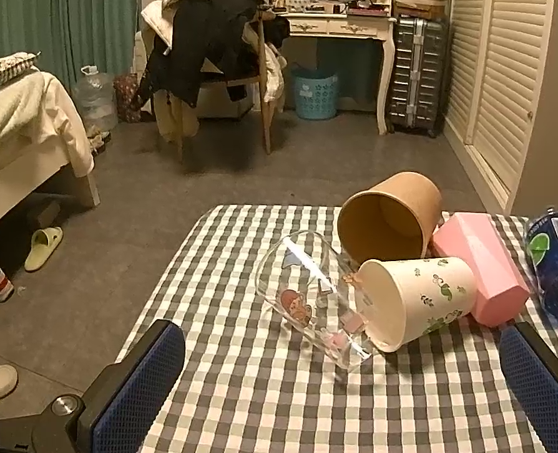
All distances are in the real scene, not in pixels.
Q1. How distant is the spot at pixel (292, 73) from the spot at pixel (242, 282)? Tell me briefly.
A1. roughly 2309 mm

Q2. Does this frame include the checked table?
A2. Yes.

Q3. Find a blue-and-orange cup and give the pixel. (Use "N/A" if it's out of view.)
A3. N/A

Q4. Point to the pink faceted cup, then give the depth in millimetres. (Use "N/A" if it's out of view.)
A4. (481, 266), 282 mm

